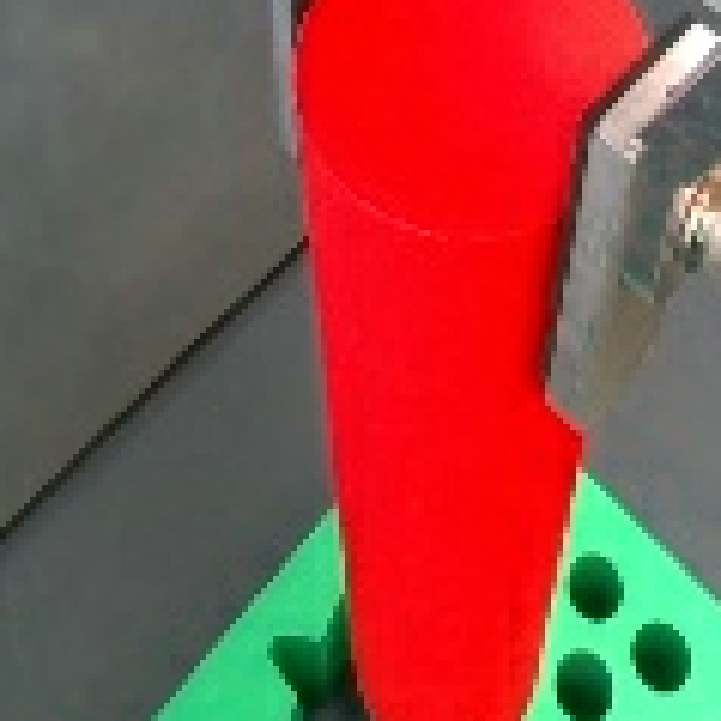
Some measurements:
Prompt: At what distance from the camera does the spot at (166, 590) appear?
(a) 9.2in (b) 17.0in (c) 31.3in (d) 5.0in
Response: (b)

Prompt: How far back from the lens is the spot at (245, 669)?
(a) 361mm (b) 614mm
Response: (a)

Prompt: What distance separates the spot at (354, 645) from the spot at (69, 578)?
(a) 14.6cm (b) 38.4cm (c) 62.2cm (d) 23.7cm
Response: (d)

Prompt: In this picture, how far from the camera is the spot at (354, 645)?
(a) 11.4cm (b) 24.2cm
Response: (b)

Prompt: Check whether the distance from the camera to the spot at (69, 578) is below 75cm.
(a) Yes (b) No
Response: (a)

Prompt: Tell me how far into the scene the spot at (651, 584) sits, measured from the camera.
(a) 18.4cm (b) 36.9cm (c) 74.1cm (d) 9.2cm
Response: (b)

